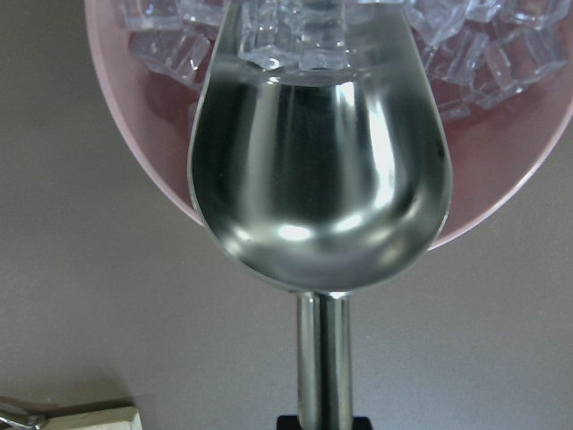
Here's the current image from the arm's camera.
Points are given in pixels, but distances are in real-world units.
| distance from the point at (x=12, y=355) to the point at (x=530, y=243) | 36.6 cm |
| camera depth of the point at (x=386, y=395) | 31.1 cm |
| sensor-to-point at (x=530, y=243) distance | 29.5 cm |
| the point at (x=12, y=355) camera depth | 27.6 cm |
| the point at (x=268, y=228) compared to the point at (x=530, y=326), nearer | The point at (x=268, y=228) |
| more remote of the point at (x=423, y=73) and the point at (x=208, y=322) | The point at (x=208, y=322) |
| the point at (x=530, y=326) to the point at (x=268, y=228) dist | 26.7 cm |
